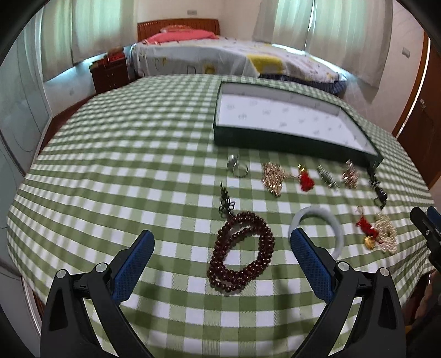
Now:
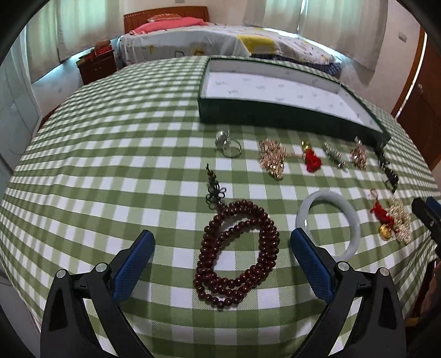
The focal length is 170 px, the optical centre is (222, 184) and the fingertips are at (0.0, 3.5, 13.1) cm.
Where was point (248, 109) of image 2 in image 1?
[255, 136]
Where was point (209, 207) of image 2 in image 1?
[221, 216]
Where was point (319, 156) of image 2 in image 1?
[313, 178]
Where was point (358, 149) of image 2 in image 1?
[350, 170]
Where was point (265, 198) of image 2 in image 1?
[265, 211]
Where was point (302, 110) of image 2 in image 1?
[301, 138]
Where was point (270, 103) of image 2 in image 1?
[274, 132]
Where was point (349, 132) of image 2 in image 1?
[343, 155]
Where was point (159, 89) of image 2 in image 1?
[176, 108]
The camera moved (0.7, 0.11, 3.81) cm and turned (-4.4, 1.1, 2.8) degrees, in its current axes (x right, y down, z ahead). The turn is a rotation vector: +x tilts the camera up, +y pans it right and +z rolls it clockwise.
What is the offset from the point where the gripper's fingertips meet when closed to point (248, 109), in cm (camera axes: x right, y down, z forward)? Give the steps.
In image 1: (255, 136)
Lens distortion: too large to triangulate
Depth ≈ 17.2 cm
Right of the camera ≈ 2.8 cm
Down from the camera ≈ -8.3 cm
From the fingertips = (right, down, depth) − fingertips = (2.8, -8.3, 17.2) − (0.0, 3.5, 13.1) = (2.8, -11.8, 4.1) cm
Between the fingers? no
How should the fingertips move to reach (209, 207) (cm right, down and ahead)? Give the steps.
In image 1: (221, 216)
Lens distortion: small
Without the rotation = (221, 216) rotated by (4.4, -1.1, -2.8) degrees = (219, 203)
Parallax in x = 219 − 209 = 10 px
Pixels from centre = 219 − 222 = -3 px
Depth = (focal length × move right − pixels from centre × move ahead) / parallax = (170 × 0.7 − (-3) × 3.81) / 10 = (119 − (-11.43)) / 10 = 130.43 / 10 = 13.0 cm
Right of the camera = (x − centre x) × depth / focal length = (209 − 222) × 13.0 / 170 = -1.0 cm
Down from the camera = (y − centre y) × depth / focal length = (207 − 184) × 13.0 / 170 = 1.8 cm
From the fingertips = (right, down, depth) − fingertips = (-1.0, 1.8, 13.0) − (0.0, 3.5, 13.1) = (-1.0, -1.7, -0.1) cm
Between the fingers? maybe
